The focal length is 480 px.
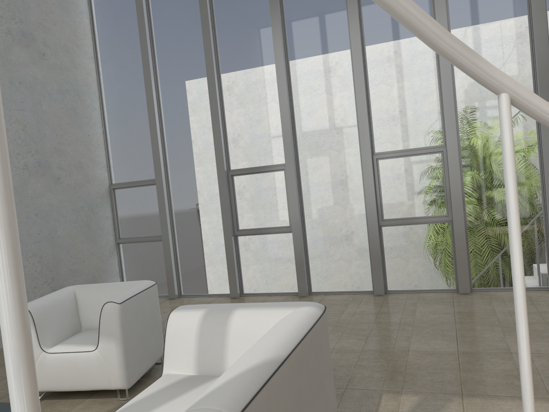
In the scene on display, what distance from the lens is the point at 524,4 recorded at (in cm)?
486

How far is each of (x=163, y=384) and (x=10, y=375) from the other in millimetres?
2421

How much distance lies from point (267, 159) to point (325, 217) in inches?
40.2

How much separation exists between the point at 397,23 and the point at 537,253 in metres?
2.89

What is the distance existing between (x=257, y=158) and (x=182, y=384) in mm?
3787

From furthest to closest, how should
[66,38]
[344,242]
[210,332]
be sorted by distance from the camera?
[66,38], [344,242], [210,332]

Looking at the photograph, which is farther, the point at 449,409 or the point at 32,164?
the point at 32,164

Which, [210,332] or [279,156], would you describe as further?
[279,156]

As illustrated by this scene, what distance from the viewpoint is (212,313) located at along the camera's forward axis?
2.70 metres

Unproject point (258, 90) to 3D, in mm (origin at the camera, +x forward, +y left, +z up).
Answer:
(5873, 202, 1427)

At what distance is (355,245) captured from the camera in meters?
5.62

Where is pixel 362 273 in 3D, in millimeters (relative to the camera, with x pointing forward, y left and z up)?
(5616, -1035, -795)

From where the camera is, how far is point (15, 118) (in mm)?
5270

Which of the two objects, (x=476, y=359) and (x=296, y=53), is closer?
(x=476, y=359)

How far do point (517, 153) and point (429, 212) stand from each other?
42.1 inches

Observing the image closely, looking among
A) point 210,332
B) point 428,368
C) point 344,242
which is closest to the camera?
point 210,332

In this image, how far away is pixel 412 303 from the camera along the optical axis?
4.97 metres

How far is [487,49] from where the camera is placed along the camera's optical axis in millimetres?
4999

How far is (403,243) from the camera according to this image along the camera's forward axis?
5.43 m

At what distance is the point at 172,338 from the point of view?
8.96 ft

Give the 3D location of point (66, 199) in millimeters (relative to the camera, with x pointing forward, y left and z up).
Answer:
(5875, 2574, 76)

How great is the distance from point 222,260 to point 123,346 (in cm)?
298

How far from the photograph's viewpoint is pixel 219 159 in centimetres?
599
